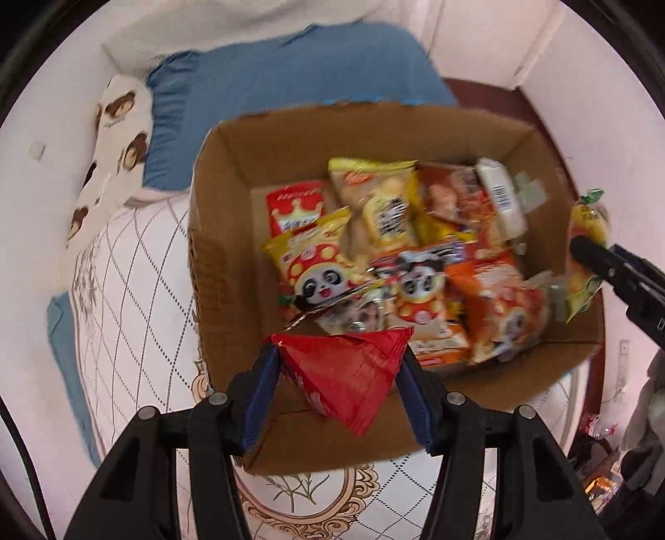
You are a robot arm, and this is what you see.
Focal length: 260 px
Q1. Out of the open cardboard box at pixel (225,233) and the quilted white bedcover at pixel (125,291), which one is the farther away? Answer in a sentence.
A1. I'd go with the quilted white bedcover.

Q2. Compute the depth of the red foil packet at pixel (345,374) in camera coordinates. Report lengths in m. Answer in a sentence.
A2. I'd say 0.095 metres.

Q3. Please tell me the depth of point (219,214) as seen from the camera. Report lengths in m. Tell me briefly.
A3. Estimated at 0.179 metres.

